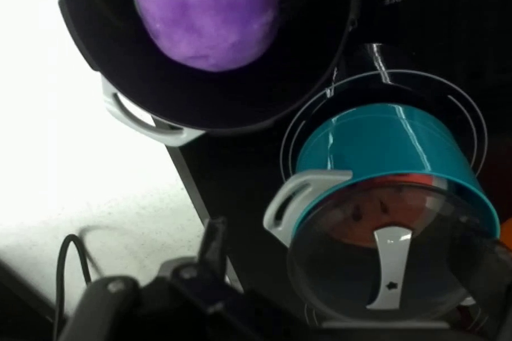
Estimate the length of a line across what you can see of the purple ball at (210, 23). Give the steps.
Actual size ≈ 6.2 cm
Edges: (144, 23), (277, 23)
Apparent size = 277 - 144 = 133 px
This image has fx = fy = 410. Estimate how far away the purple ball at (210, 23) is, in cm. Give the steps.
Depth = focal length × actual size / apparent size = 410 × 6.2 / 133 = 19.1 cm
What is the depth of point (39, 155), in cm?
32.8
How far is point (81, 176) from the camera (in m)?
0.34
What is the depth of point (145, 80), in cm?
20.0
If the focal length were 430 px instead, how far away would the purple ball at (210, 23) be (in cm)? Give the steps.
Depth = focal length × actual size / apparent size = 430 × 6.2 / 133 = 20.0 cm
